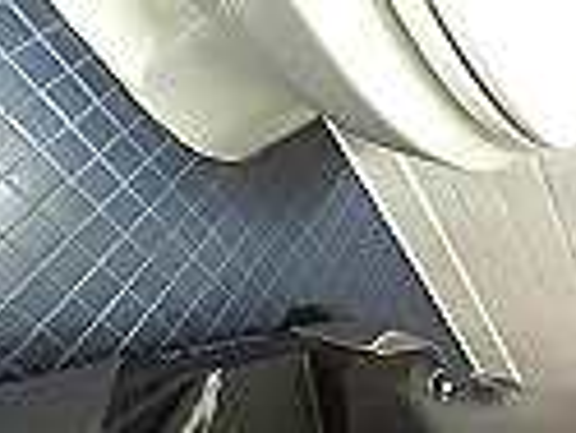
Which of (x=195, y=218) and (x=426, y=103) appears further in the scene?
(x=195, y=218)

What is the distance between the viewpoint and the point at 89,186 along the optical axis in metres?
0.56

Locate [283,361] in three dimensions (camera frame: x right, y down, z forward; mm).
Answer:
(-6, 170, 477)

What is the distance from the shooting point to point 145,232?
2.012ft

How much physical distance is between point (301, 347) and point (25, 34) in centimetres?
54.2

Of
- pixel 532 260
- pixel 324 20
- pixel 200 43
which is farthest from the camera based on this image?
pixel 532 260

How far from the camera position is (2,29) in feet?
1.67

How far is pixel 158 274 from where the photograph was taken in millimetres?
620

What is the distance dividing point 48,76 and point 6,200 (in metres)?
0.18

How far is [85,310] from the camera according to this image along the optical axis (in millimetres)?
538

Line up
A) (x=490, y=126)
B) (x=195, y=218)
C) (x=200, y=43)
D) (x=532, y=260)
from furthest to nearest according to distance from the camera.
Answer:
(x=532, y=260) > (x=195, y=218) > (x=200, y=43) > (x=490, y=126)

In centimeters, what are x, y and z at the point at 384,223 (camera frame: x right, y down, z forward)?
(24.1, 1.8, 105.6)

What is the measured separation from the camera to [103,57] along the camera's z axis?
1.859 ft

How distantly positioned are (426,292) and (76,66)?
991 millimetres

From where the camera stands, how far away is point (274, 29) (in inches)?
12.70

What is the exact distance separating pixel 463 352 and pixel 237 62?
115.5cm

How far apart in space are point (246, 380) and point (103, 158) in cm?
37.0

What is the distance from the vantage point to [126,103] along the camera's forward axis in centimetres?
61.3

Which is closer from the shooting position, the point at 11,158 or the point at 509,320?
the point at 11,158

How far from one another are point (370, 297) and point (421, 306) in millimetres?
231

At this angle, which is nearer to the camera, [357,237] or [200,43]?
[200,43]

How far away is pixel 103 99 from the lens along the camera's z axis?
1.933 ft

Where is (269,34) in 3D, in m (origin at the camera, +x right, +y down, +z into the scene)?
(-0.015, -0.144, 0.330)
